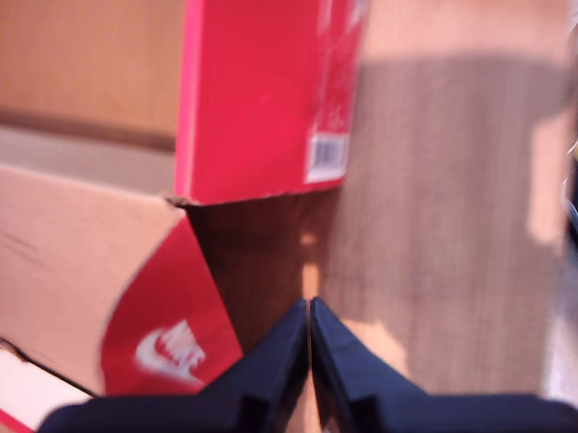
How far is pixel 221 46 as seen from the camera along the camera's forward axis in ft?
0.37

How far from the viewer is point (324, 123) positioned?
0.580 feet

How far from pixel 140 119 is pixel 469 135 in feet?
0.65

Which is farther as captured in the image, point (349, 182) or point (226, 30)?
point (349, 182)

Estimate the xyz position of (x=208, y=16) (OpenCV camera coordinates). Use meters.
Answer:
(-0.020, -0.050, 0.108)

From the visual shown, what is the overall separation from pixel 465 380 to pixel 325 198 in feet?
0.35

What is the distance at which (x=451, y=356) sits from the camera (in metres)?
0.19

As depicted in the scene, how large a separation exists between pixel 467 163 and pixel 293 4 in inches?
3.87

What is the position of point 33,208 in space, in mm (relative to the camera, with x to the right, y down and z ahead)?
(-95, -3, 163)

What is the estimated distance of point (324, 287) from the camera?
0.22 m

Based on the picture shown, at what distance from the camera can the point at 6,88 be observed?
350 millimetres

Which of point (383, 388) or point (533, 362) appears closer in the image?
point (383, 388)

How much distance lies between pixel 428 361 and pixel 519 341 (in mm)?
41

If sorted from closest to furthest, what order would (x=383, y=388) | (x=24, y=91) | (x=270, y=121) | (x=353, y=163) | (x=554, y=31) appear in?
1. (x=383, y=388)
2. (x=270, y=121)
3. (x=554, y=31)
4. (x=353, y=163)
5. (x=24, y=91)

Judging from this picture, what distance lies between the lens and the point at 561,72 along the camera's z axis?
16.5 cm

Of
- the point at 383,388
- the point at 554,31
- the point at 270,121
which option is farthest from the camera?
the point at 554,31

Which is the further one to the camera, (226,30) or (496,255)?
(496,255)

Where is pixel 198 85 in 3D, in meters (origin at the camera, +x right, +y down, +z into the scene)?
(-0.023, -0.033, 0.109)

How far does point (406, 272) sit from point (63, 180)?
14.7cm

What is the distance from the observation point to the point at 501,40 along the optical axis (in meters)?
0.17

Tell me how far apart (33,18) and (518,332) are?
38.0 centimetres

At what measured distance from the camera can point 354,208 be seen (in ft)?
0.69

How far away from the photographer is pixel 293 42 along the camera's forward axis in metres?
0.14
